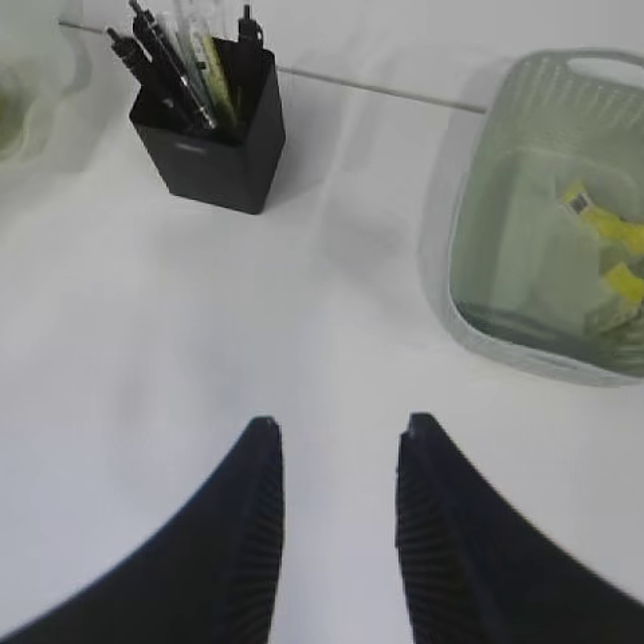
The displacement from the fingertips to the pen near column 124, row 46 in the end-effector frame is 0.120 metres left, 0.046 metres up and 0.323 metres forward.
